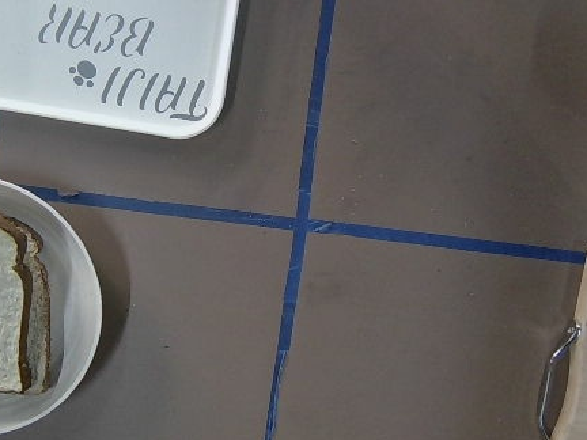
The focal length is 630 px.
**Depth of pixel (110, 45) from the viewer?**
46.9cm

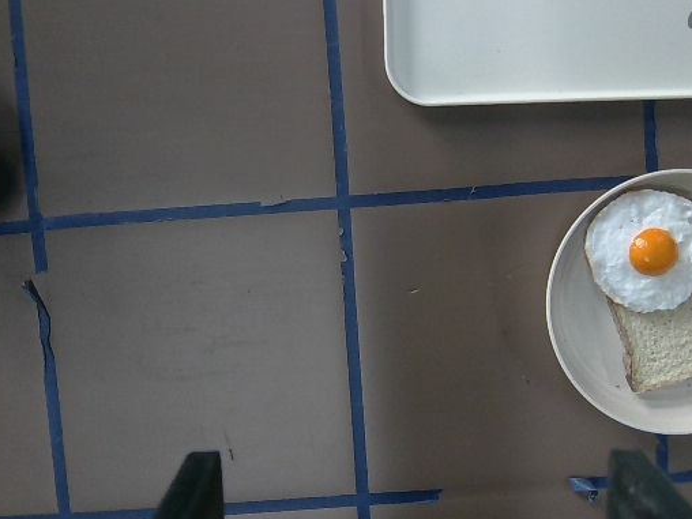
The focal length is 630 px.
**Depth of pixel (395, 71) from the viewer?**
47.6cm

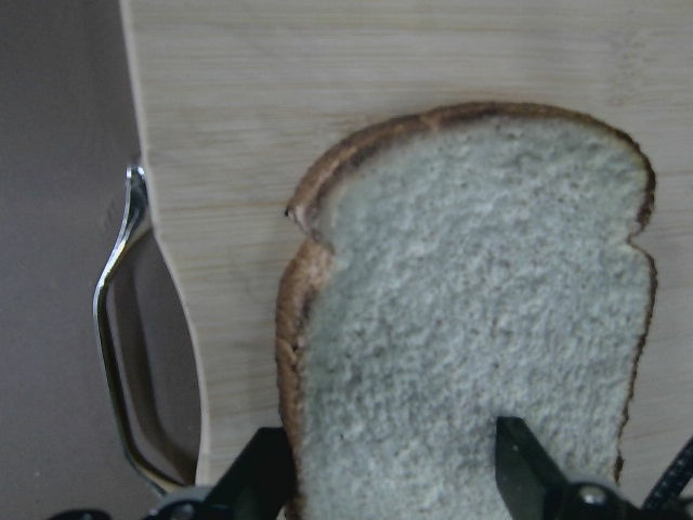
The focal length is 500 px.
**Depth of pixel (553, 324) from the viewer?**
13.6cm

